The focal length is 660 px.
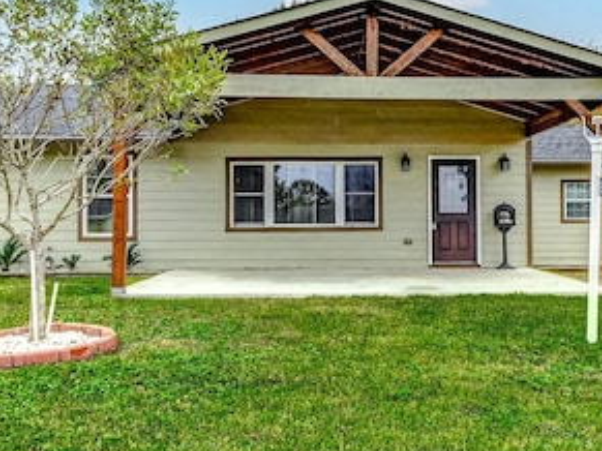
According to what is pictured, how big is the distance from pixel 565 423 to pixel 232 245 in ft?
28.1

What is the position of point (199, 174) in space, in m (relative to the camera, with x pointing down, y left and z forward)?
(-0.84, 1.66, 11.30)

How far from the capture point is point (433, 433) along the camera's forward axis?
3068 mm

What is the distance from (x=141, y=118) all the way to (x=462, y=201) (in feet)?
23.9

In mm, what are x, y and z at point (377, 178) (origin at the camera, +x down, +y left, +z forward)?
(-788, -1332, 11257)

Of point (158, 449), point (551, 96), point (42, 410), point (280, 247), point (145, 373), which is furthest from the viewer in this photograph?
point (280, 247)

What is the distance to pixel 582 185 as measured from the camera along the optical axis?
39.9ft

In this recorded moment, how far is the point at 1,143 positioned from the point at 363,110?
6941mm

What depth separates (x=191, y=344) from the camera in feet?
17.0

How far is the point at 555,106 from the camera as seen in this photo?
945 cm

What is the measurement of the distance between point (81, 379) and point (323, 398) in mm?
1565

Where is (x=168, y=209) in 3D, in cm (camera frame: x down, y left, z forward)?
(-25, 219, 1140)

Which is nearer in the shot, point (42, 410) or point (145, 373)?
point (42, 410)

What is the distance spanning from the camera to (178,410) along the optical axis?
3.56 metres

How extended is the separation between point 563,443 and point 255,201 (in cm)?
882

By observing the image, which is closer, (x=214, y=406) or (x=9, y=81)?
(x=214, y=406)

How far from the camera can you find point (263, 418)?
3.36m

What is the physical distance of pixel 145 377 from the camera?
13.9 ft

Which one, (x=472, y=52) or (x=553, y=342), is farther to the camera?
(x=472, y=52)

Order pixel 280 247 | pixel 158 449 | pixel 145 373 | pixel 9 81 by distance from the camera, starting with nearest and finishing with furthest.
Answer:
pixel 158 449 < pixel 145 373 < pixel 9 81 < pixel 280 247

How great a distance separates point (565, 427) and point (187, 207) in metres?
8.94

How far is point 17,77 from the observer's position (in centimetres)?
518

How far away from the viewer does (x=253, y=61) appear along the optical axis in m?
9.33
